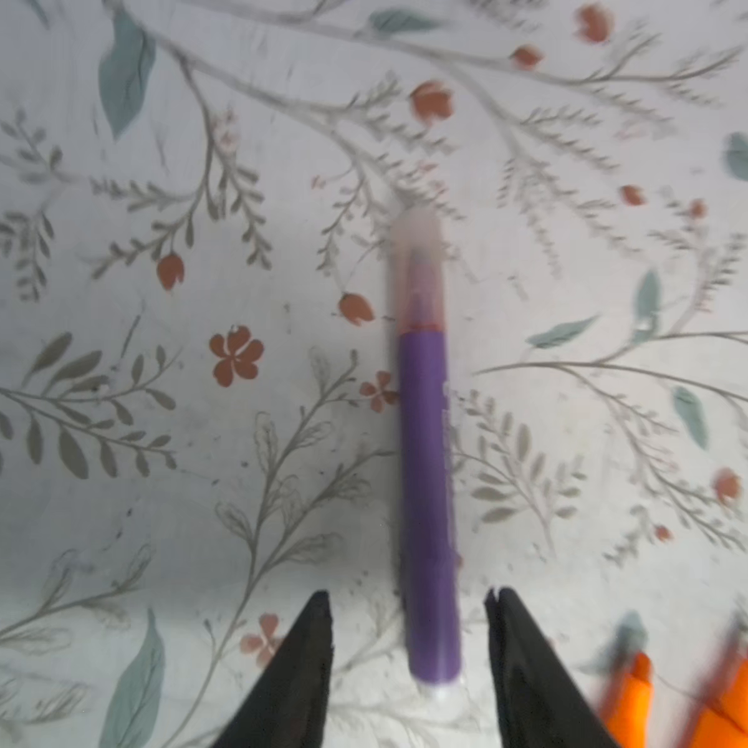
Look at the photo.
Prompt: Lateral shift needed to align the end effector with the purple pen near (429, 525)? In meters, please.
Response: 0.005 m to the right

Prompt: Side offset from my fingertips to the translucent pen cap? In meters, please.
Response: 0.002 m to the right

Prompt: In gripper-forward terms, how far away is the purple pen from the tips? In meters, please.
Response: roughly 0.026 m

Prompt: How much higher or lower than the tool line is the translucent pen cap, as seen by the wrist camera? In meters, please.
Response: 0.063 m up

Prompt: Along the approach direction, how far is the translucent pen cap past the fingertips? In meters, please.
Response: roughly 0.081 m

